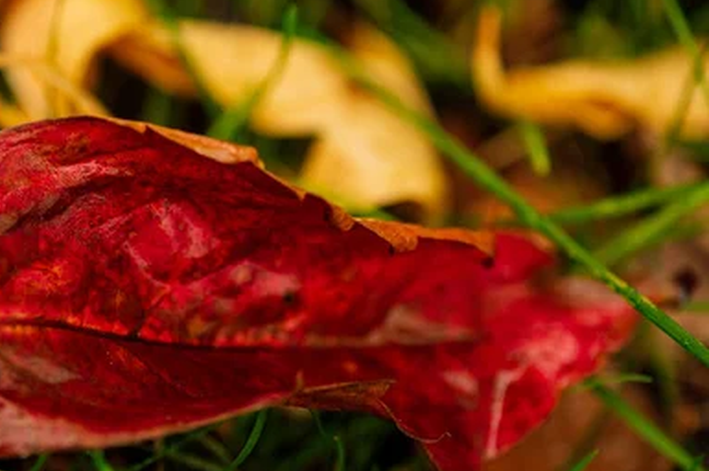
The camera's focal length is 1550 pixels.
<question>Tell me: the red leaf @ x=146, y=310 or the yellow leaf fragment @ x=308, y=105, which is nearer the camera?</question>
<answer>red leaf</answer>
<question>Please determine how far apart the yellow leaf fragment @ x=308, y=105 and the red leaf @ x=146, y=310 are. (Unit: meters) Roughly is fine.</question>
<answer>0.05</answer>
